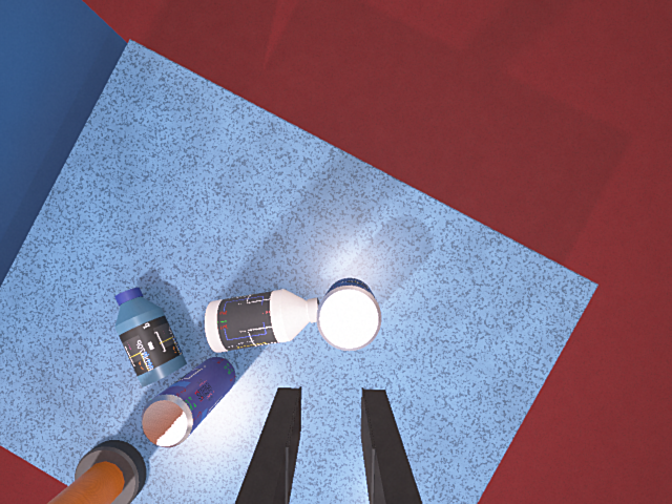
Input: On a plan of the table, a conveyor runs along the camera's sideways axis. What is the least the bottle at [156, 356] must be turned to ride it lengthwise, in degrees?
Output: about 64°
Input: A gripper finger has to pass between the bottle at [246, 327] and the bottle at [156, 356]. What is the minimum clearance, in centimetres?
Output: about 5.3 centimeters
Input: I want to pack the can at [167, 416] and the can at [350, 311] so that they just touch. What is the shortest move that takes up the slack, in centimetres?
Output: about 14.8 centimeters
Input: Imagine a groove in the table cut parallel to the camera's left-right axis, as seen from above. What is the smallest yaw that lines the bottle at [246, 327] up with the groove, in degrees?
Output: about 10°
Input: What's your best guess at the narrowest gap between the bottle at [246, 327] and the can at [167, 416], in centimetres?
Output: about 1.9 centimeters
